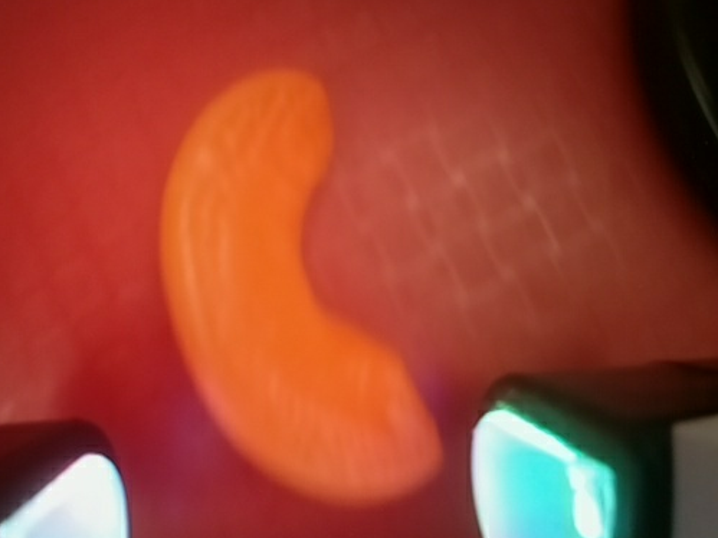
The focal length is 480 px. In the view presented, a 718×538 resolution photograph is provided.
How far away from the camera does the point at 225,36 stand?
0.09m

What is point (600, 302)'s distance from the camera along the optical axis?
0.10m

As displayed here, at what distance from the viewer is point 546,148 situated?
0.10 meters

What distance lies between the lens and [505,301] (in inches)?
3.69

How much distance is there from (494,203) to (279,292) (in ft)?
0.15

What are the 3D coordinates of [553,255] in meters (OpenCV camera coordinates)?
(0.038, -0.003, 0.095)

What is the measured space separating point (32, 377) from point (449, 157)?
92 mm

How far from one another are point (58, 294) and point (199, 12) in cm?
6.3

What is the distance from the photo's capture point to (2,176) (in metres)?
0.09

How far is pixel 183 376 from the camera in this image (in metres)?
0.09

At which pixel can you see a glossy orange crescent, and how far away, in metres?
(278, 322), 0.089 metres

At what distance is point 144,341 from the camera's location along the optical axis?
0.282ft

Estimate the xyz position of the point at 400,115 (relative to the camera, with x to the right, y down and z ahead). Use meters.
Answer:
(0.008, -0.030, 0.095)

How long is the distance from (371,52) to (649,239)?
0.219 ft

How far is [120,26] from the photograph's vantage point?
0.09m
